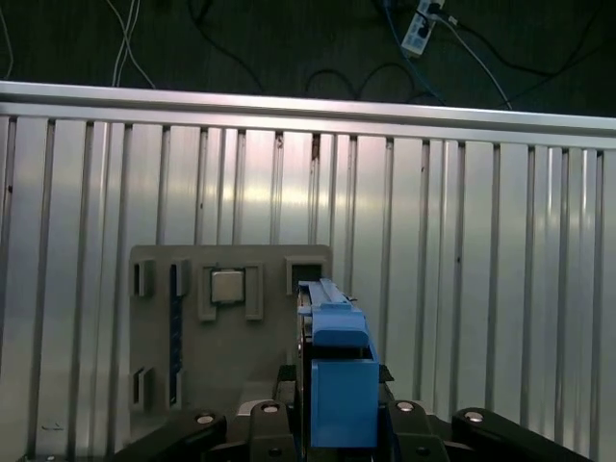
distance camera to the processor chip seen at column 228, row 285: 0.385 m
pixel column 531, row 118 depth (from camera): 0.419 m
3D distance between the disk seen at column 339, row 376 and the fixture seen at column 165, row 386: 0.325 m
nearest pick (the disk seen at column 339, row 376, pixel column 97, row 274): the disk seen at column 339, row 376
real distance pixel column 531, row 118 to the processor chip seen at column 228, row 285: 0.375 m
